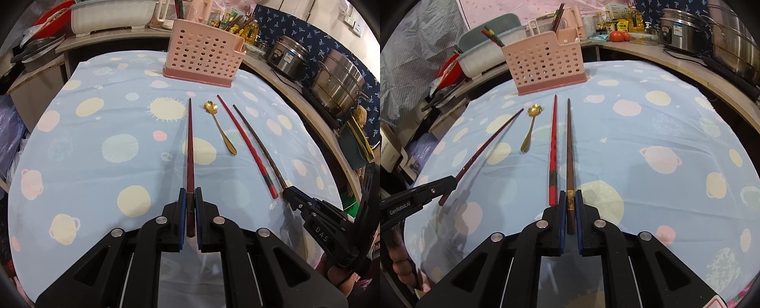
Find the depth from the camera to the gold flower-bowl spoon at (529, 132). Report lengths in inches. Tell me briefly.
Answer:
8.7 in from the camera.
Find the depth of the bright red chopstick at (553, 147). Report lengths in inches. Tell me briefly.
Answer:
7.2 in from the camera.
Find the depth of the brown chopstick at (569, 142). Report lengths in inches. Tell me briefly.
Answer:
7.2 in from the camera.
